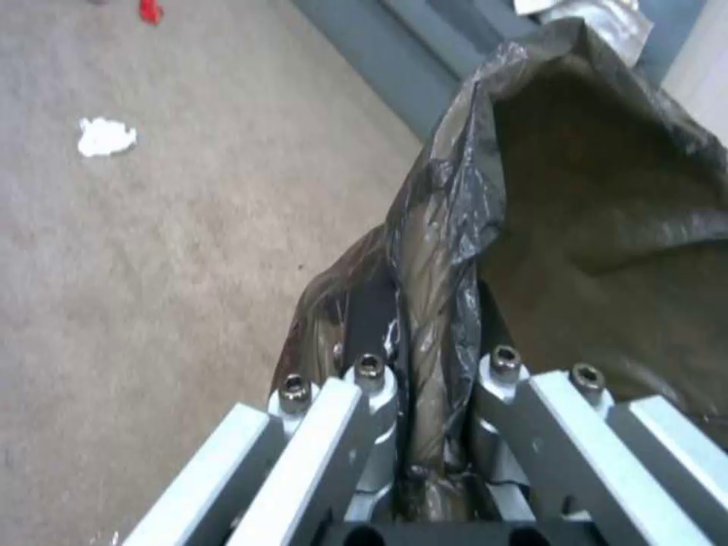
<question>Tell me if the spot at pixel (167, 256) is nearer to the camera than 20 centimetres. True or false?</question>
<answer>false</answer>
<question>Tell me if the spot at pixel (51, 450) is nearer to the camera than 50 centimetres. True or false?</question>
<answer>true</answer>
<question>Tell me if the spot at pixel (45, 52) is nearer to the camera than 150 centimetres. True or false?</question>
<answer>true</answer>
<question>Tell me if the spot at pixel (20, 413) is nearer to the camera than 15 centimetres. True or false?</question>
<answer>false</answer>
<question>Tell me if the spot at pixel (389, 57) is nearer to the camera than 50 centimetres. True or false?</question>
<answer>false</answer>
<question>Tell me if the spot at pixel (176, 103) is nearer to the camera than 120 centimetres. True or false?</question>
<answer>true</answer>
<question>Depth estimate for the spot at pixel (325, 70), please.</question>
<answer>104.7 centimetres</answer>
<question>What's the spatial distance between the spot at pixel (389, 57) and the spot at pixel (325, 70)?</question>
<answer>18.0 centimetres</answer>
